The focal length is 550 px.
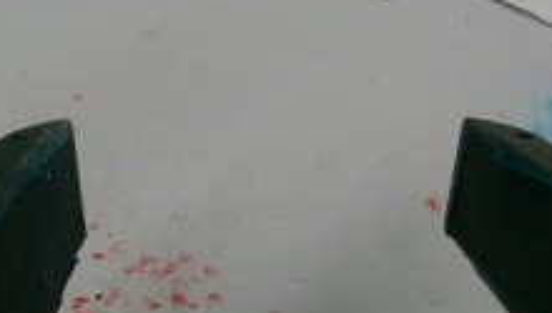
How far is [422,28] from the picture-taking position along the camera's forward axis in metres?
0.199

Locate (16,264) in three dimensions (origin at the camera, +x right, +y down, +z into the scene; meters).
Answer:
(-0.039, 0.016, 0.078)

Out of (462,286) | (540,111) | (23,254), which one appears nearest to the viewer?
(23,254)

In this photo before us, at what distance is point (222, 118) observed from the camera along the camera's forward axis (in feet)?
0.617

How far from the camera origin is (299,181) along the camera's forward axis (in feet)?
0.552

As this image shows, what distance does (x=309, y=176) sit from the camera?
169 mm

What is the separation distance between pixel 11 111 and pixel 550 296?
7.62 inches

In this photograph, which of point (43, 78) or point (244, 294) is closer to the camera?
point (244, 294)

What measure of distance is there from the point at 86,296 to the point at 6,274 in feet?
0.280

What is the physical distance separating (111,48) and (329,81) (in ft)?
0.300

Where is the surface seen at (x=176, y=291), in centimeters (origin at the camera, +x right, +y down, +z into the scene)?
(-2.8, 3.9, 15.2)

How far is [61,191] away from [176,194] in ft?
0.251

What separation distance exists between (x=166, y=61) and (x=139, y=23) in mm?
28

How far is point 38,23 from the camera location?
0.782 ft

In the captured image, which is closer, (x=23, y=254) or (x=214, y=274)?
(x=23, y=254)

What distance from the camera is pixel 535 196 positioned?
0.088 meters

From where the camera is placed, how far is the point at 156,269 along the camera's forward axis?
15.7 centimetres

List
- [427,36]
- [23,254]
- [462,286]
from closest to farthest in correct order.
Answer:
[23,254] → [462,286] → [427,36]

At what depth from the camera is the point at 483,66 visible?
18.5cm

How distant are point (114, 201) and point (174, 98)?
4.5 cm

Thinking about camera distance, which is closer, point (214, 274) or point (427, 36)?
point (214, 274)

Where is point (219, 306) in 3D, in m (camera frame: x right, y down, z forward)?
(-0.016, 0.042, 0.148)

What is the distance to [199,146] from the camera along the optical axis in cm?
18.2
